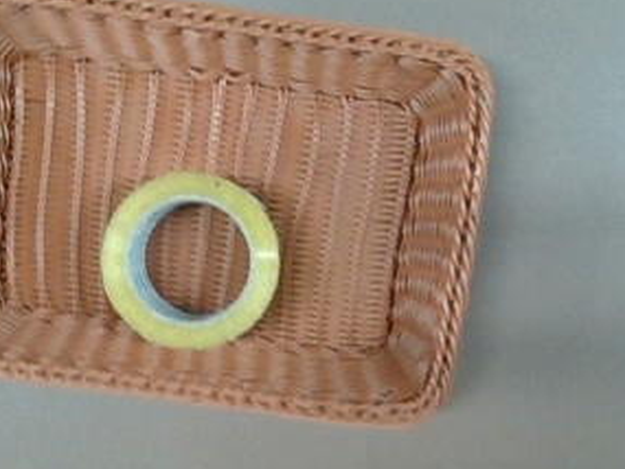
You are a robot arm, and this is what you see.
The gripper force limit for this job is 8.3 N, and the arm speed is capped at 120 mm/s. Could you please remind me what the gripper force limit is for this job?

The gripper force limit for this job is 8.3 N.

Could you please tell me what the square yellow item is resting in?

The yellow item is actually round rather than square, and it is resting in a brown woven basket.

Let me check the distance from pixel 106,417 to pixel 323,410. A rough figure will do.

16 centimeters.

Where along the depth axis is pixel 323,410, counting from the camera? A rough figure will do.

55 centimeters.

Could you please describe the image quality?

Slightly blurry and low resolution.

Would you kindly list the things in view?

A roll of yellowish tape and a brown woven basket on a plain grey surface are in view.

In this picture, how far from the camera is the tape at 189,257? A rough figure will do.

59 centimeters.

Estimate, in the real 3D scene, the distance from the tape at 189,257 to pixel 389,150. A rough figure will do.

16 centimeters.

